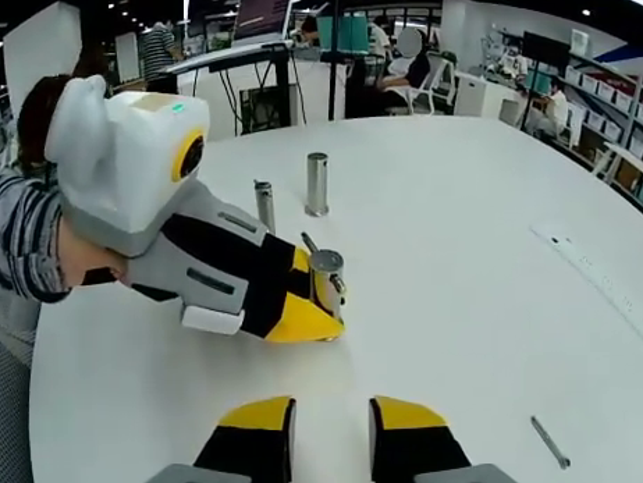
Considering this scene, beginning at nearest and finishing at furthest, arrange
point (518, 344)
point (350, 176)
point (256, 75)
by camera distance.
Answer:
point (518, 344)
point (350, 176)
point (256, 75)

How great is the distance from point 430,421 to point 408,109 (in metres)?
2.52

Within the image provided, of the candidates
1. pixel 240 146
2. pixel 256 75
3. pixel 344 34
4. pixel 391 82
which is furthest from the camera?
pixel 391 82

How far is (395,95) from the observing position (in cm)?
214.6

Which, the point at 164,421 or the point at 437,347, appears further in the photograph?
the point at 437,347

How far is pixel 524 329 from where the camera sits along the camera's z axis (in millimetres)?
195

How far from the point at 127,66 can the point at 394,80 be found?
12.816ft

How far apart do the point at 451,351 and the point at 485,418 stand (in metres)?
0.06

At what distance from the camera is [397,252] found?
0.873ft

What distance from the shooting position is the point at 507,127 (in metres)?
0.77

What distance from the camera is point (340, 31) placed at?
142.8 centimetres

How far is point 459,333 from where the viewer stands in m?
0.20

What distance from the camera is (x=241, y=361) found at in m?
0.18

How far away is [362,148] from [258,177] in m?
0.19

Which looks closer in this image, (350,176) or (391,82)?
(350,176)

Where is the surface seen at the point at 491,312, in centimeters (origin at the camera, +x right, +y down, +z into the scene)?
(14.1, 5.5, 20.9)

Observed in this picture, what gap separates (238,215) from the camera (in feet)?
0.61

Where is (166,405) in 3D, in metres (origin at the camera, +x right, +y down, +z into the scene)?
(-0.098, 0.101, 0.146)

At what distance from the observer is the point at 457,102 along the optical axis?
291.8 cm

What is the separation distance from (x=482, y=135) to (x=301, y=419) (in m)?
0.73

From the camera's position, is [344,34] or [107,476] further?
[344,34]

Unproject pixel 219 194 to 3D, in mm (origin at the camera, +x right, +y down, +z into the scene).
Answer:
(-126, -60, 348)

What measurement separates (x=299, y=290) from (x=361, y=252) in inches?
3.62
